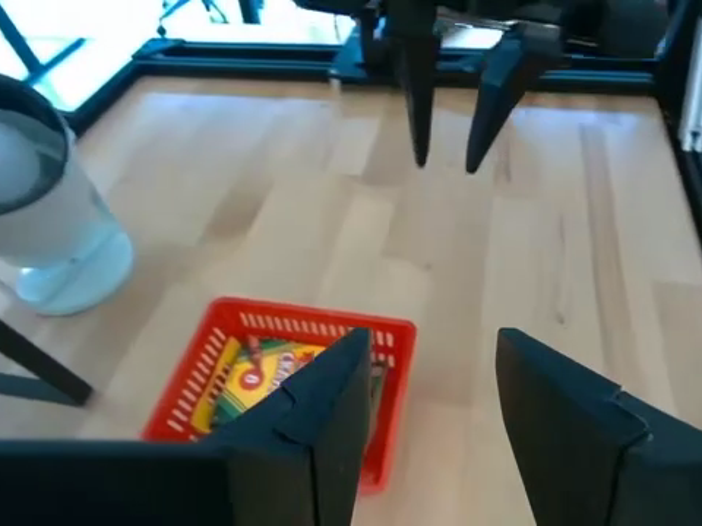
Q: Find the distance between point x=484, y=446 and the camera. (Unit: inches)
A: 12.4in
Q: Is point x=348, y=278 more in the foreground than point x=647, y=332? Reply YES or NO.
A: NO
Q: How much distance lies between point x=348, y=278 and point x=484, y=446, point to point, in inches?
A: 7.3in
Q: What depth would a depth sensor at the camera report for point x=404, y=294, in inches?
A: 16.1in
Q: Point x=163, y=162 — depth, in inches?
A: 22.8in
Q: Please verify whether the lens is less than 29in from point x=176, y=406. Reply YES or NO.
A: YES
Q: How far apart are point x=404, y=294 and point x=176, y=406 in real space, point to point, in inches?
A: 7.8in
